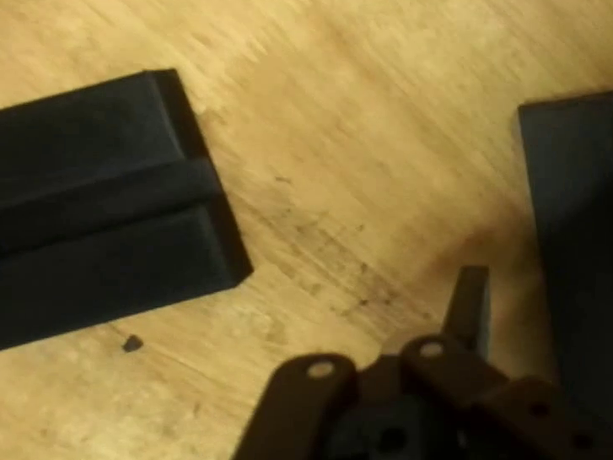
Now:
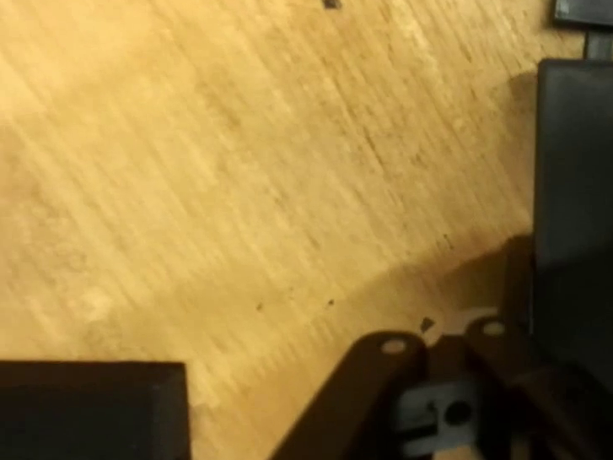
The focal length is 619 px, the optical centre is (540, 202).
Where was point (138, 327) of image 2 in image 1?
[118, 42]
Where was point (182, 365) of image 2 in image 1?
[173, 70]
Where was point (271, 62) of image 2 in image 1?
out of view
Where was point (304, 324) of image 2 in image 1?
out of view
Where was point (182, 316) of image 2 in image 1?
[156, 18]
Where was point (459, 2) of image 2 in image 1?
out of view
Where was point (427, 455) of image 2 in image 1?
on the gripper
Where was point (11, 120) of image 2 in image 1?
out of view
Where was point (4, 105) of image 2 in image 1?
out of view
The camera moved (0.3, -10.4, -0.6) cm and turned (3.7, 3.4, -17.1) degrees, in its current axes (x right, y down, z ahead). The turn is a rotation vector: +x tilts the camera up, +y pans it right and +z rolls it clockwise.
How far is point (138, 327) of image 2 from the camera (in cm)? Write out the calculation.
Match in image 1: (118, 42)
Lens distortion: small
Without the rotation = (118, 42) rotated by (-3.7, -3.4, 17.1) degrees = (135, -46)
Shift in y = -46 − 327 = -373 px
Pixels from centre = -46 − 202 = -248 px
Depth = (focal length × move down − pixels from centre × move ahead) ÷ shift = (619 × (-10.4) − (-248) × (-0.6)) ÷ (-373) = (-6437.6 − 148.8) ÷ (-373) = -6586.4 ÷ (-373) = 17.7 cm
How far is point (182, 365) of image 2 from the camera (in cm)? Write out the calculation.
Match in image 1: (173, 70)
Lens distortion: small
Without the rotation = (173, 70) rotated by (-3.7, -3.4, 17.1) degrees = (180, -2)
Shift in y = -2 − 365 = -367 px
Pixels from centre = -2 − 202 = -204 px
Depth = (focal length × move down − pixels from centre × move ahead) ÷ shift = (619 × (-10.4) − (-204) × (-0.6)) ÷ (-367) = (-6437.6 − 122.4) ÷ (-367) = -6560 ÷ (-367) = 17.9 cm
